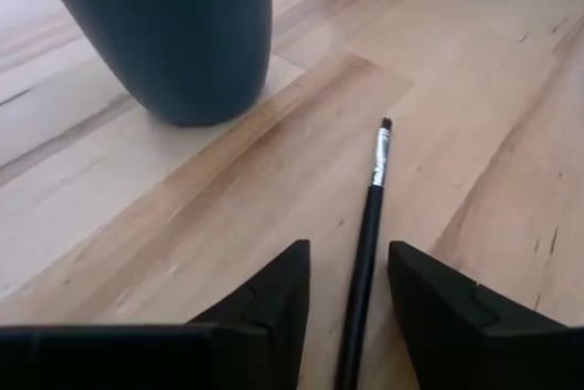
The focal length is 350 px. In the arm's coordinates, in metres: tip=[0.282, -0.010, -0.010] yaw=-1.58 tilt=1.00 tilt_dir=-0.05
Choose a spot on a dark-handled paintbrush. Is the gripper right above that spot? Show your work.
Dark-handled paintbrush: pixel (366, 226)
Going straight down, the gripper lands at: (351, 261)
Offset right in the image: about 0.006 m
Offset up in the image: about 0.012 m
Image right, in the arm's axes = (cos(yaw), sin(yaw)) = (cos(-1.58), sin(-1.58)) = (-0.009, -1.000)
Image up, in the arm's axes = (-sin(yaw), cos(yaw)) = (1.000, -0.009)
Move = offset right * image right + offset up * image up = 0.006 * (-0.009, -1.000) + 0.012 * (1.000, -0.009) = (0.012, -0.006) m
Target = tip + move = (0.282, -0.010) + (0.012, -0.006) = (0.294, -0.016) m
Length of the move = sqrt(0.012^2 + (-0.006)^2) = 0.013 m
Lined up (within 0.02 m)? 0.013 < 0.02, so yes
